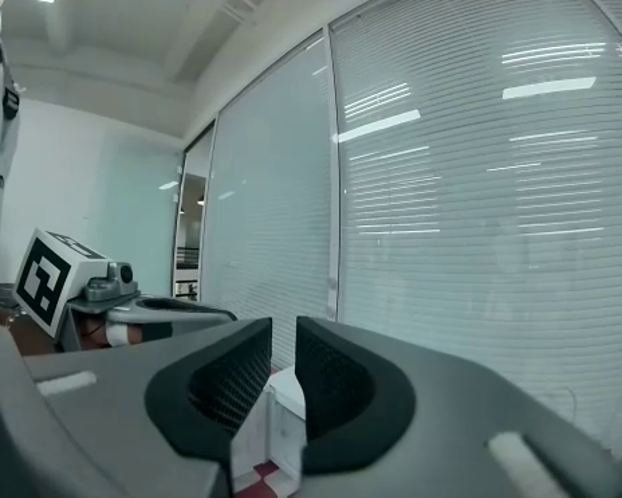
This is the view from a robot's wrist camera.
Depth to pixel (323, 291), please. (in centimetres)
About 81cm
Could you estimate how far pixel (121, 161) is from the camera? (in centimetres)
About 168cm
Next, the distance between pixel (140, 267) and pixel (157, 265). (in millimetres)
About 220mm
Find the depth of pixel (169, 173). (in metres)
About 2.14m
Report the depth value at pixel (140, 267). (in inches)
About 79in
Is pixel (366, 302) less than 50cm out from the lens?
No
